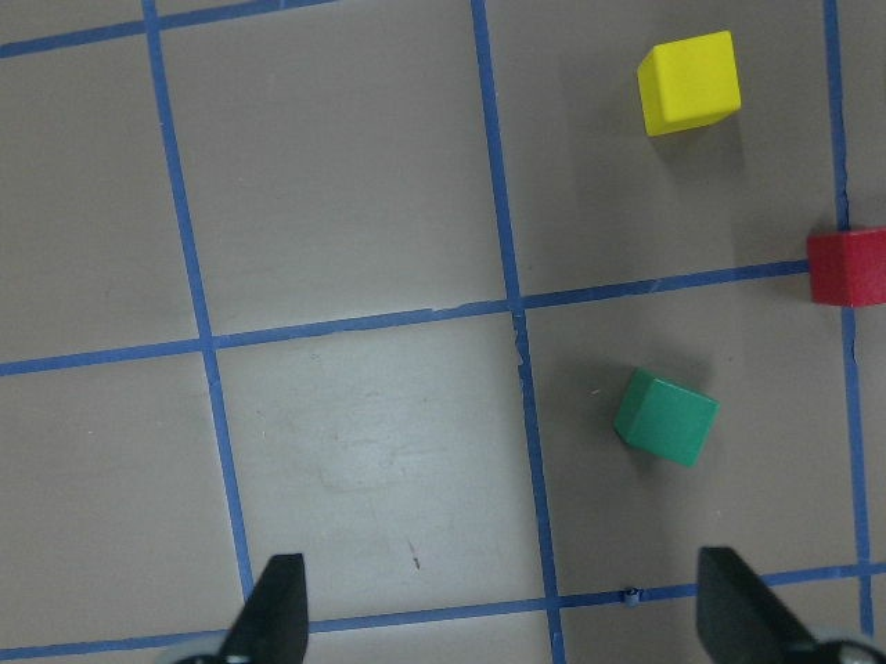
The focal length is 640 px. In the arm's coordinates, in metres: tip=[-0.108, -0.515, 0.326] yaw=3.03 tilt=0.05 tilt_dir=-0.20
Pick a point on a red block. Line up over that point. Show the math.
Red block: pixel (847, 262)
Going straight down, the gripper lands at: (484, 365)
Error right in the picture ≈ 0.239 m
Error up in the picture ≈ 0.076 m
Picture right, in the arm's axes = (cos(yaw), sin(yaw)) = (cos(3.03), sin(3.03)) = (-0.994, 0.111)
Picture up, in the arm's axes = (-sin(yaw), cos(yaw)) = (-0.111, -0.994)
Move = error right * picture right + error up * picture up = 0.239 * (-0.994, 0.111) + 0.076 * (-0.111, -0.994) = (-0.246, -0.049) m
Goal = tip + move = (-0.108, -0.515) + (-0.246, -0.049) = (-0.354, -0.564) m
Length of the move = sqrt((-0.246)^2 + (-0.049)^2) = 0.251 m
Lined up to begin with (within 0.02 m)? 0.251 >= 0.02, so no
